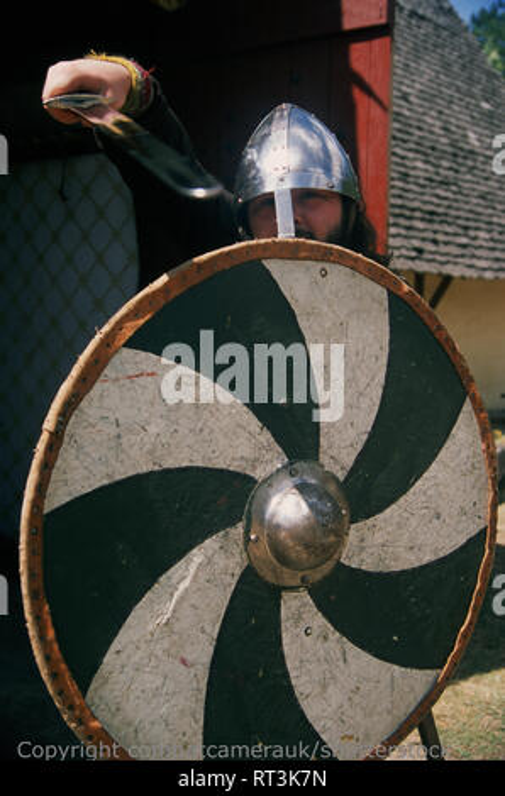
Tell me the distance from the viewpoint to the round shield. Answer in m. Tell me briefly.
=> It's roughly 1.34 metres from the lens.
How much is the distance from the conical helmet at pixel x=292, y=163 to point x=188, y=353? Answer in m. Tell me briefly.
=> It comes to 0.55 metres.
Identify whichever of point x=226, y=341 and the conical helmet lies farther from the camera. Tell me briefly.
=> That's the conical helmet.
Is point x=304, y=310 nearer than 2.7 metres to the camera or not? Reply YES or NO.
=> YES
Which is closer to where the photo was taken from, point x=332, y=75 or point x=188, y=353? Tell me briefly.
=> Point x=188, y=353 is closer to the camera.
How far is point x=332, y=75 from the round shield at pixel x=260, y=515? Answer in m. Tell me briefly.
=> Just about 1.12 metres.
